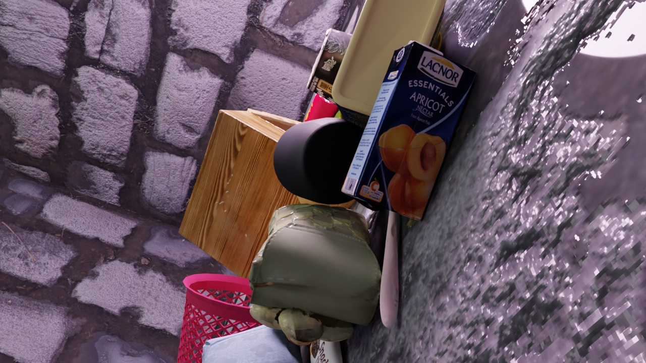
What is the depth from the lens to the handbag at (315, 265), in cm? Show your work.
Edges: (308, 203), (308, 343)
Real size parallel to the image plane ≈ 13.4 cm
Size in the image = 343 - 203 = 140 px
Focal length ≈ 460 px
Depth = focal length * real size / size in the image = 460 * 13.4 / 140 = 44.0 cm
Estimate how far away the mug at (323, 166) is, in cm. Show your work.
Edges: (273, 153), (355, 153)
Real size parallel to the image plane ≈ 8.3 cm
Size in the image = 355 - 273 = 82 px
Depth = focal length * real size / size in the image = 460 * 8.3 / 82 = 46.6 cm
